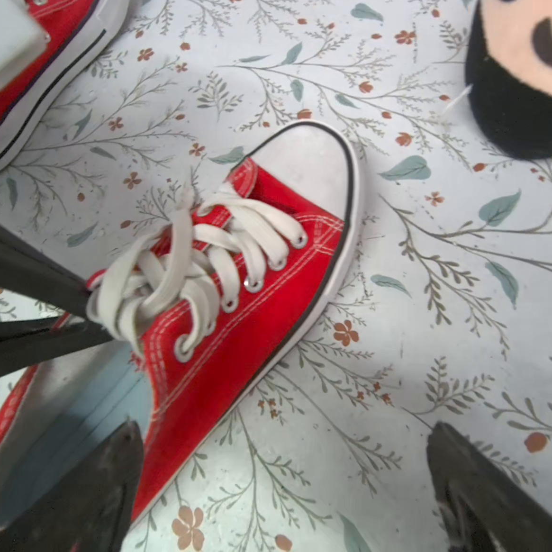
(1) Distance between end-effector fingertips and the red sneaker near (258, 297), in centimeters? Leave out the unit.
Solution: 6.7
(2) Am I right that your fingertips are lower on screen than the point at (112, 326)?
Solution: yes
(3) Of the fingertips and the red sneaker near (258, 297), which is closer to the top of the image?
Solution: the red sneaker near (258, 297)
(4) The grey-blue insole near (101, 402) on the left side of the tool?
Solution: yes
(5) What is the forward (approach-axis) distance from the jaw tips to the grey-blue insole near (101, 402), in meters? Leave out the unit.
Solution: 0.044
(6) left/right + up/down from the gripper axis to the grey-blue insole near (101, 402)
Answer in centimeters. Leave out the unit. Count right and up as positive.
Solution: (-8.9, -3.5)
